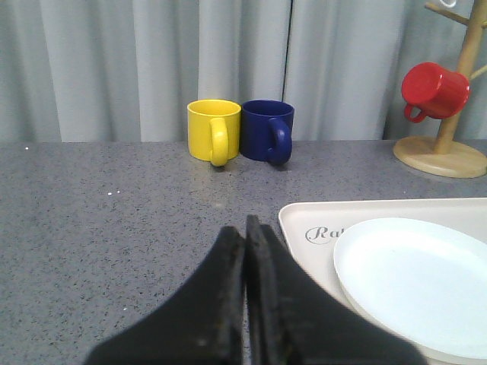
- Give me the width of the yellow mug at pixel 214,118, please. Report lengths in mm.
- Width-wise, the yellow mug at pixel 214,118 comes in at 84mm.
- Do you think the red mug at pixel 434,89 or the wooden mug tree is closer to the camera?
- For the red mug at pixel 434,89 versus the wooden mug tree, closer to the camera is the red mug.
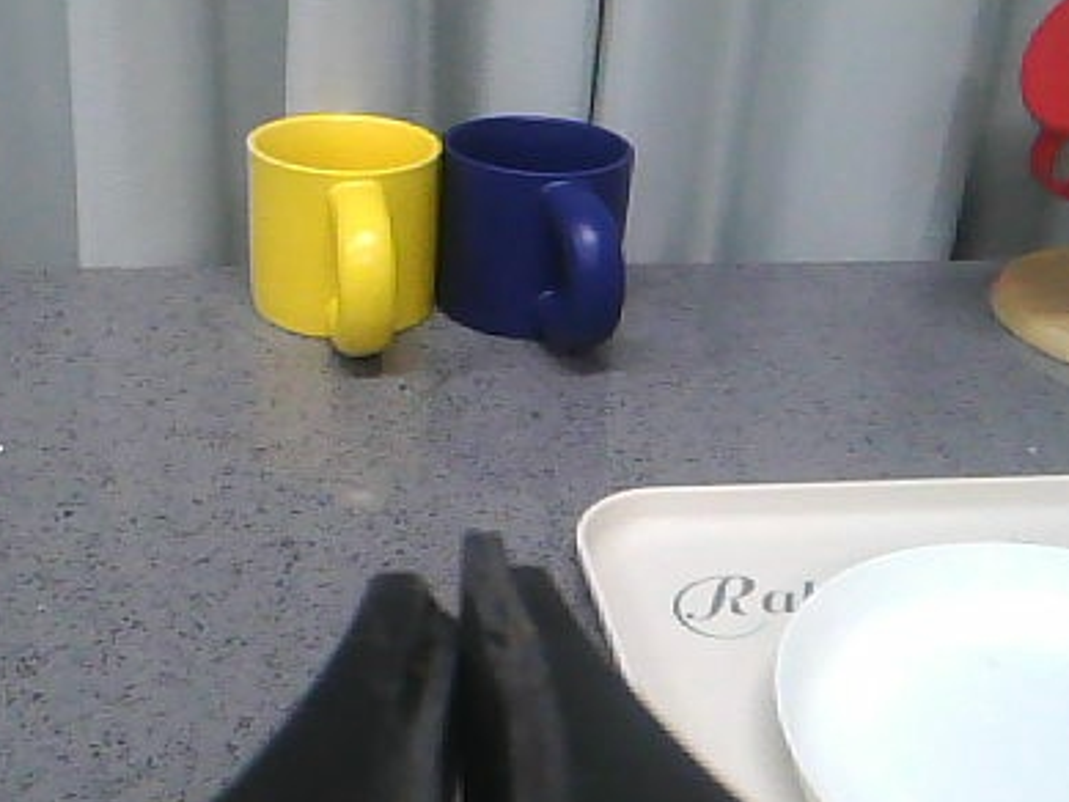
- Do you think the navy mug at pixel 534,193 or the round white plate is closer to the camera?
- For the navy mug at pixel 534,193 versus the round white plate, closer to the camera is the round white plate.
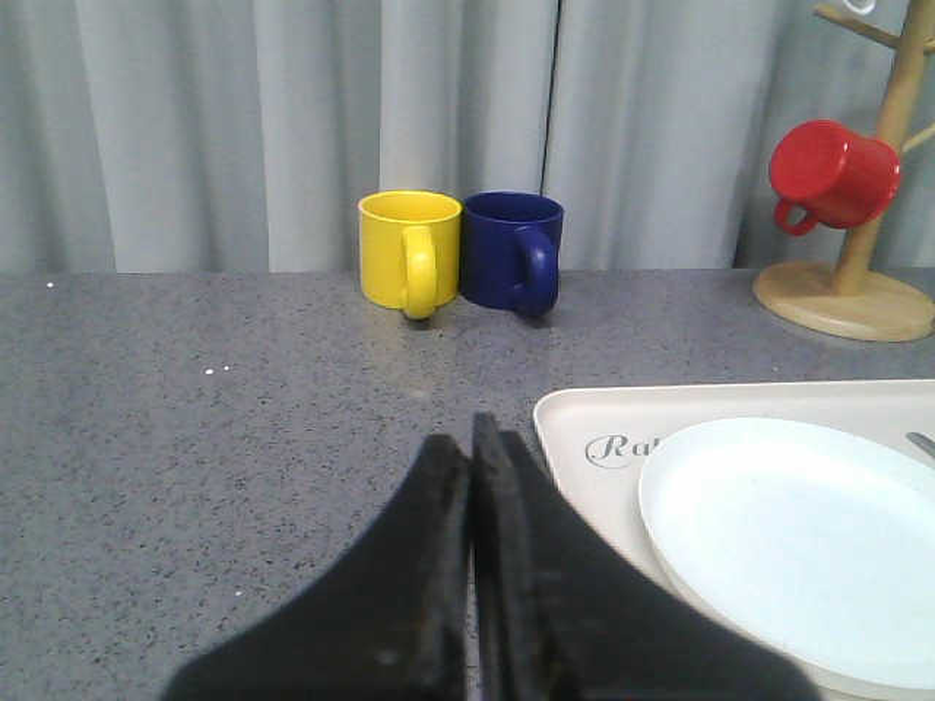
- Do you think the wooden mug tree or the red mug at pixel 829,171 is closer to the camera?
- For the wooden mug tree versus the red mug at pixel 829,171, closer to the camera is the red mug.
